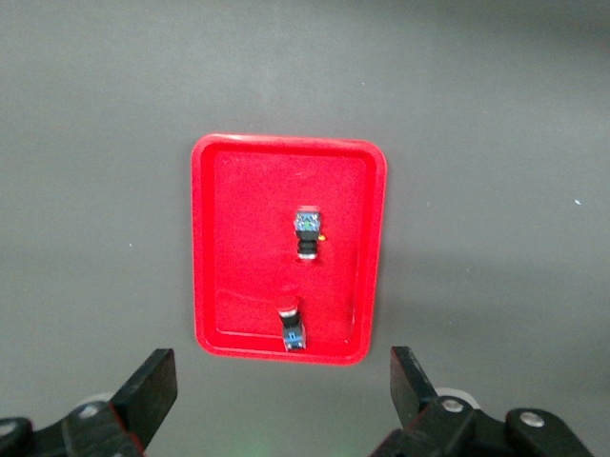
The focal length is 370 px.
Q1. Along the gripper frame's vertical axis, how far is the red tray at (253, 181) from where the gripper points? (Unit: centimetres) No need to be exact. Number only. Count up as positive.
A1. 10

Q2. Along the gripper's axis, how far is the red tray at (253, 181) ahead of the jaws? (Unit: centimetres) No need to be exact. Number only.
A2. 38

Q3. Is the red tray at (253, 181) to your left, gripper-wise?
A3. Yes

